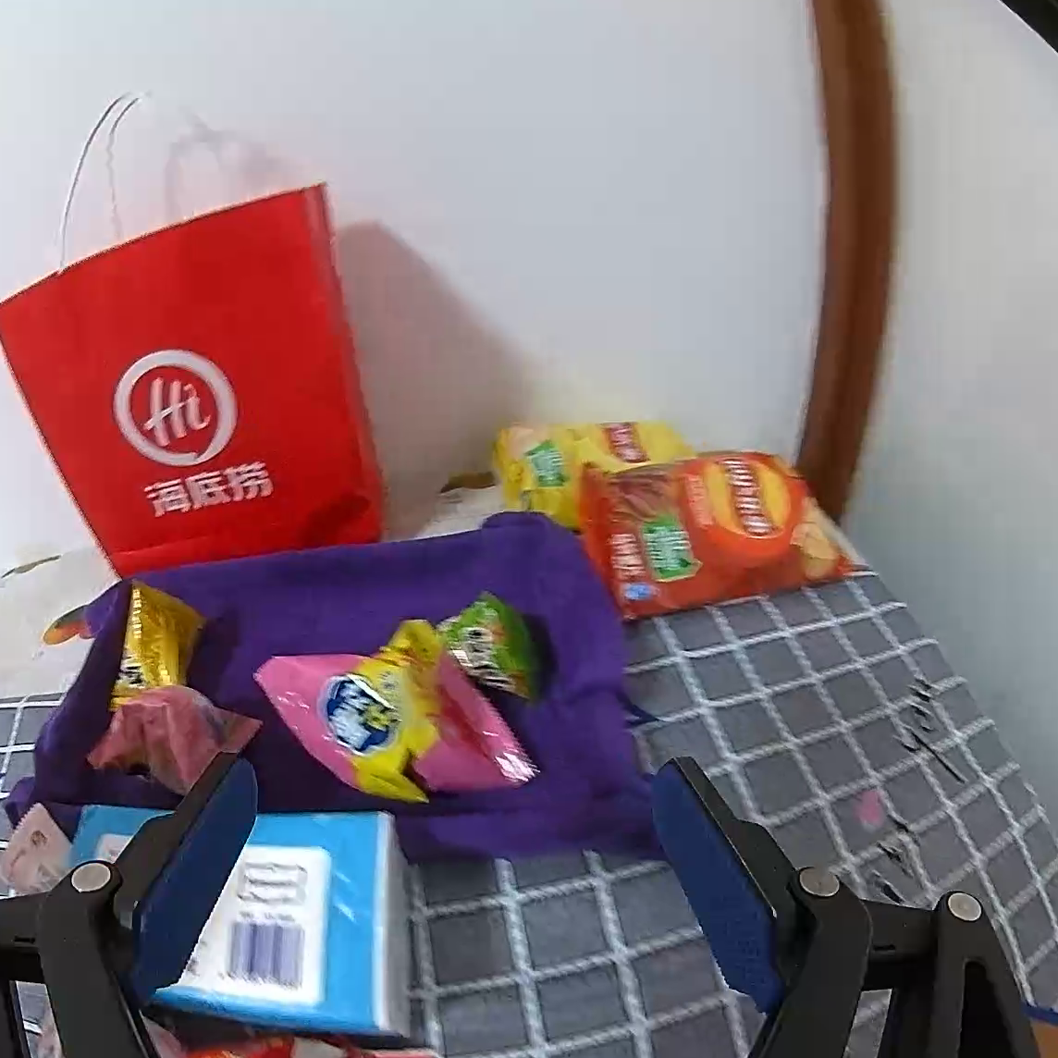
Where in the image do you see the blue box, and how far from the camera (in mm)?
(278, 904), 186 mm

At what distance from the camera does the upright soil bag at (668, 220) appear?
not in this picture

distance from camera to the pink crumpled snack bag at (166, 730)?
262 mm

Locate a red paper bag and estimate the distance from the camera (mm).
(193, 396), 311 mm

